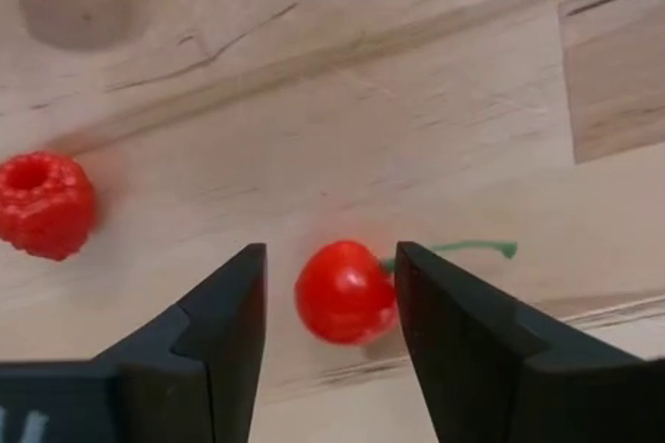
Answer left or right: which side of the hand is the red raspberry on in the photo?
Answer: left
With respect to the red raspberry at pixel x=38, y=193, what is the relative position of the stem at pixel x=506, y=247 along the camera's left/right, up/down and forward/back axes? Give it in millimetres. Roughly is fine.
Answer: right 111, down 15, forward 22
